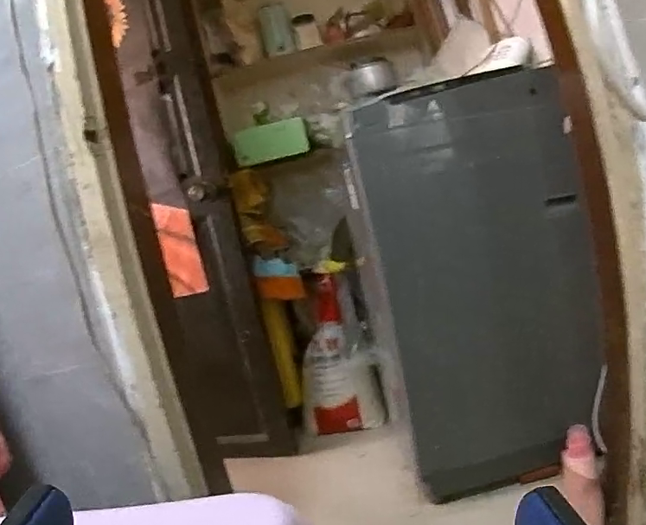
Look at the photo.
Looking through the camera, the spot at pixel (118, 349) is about 67.8 cm away.
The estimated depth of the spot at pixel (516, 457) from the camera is 104.2 cm.
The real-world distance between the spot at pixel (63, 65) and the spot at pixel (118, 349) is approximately 40.8 cm.
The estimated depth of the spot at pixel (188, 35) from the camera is 147.2 cm.
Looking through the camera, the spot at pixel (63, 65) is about 64.0 cm away.
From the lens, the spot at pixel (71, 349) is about 67.1 cm away.
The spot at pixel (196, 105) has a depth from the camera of 144.5 cm.
